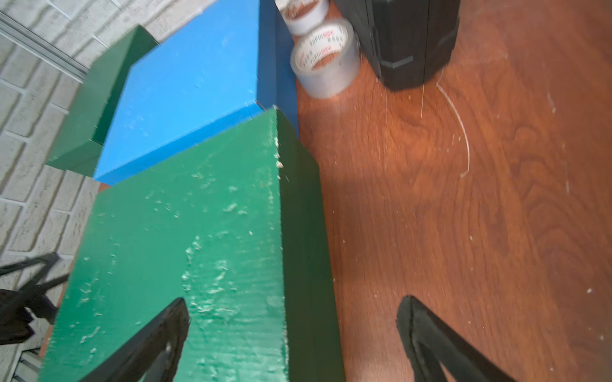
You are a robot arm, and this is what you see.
Compute the x-y correction (gripper frame, no approach) needed to point the gripper at the blue box at x=207, y=81. Answer in cm.
left: 11.8 centimetres, up: 8.0 centimetres
how far forward along the approach axis is the blue box at x=207, y=81 relative to the finger tips
Answer in cm.
23.9 centimetres
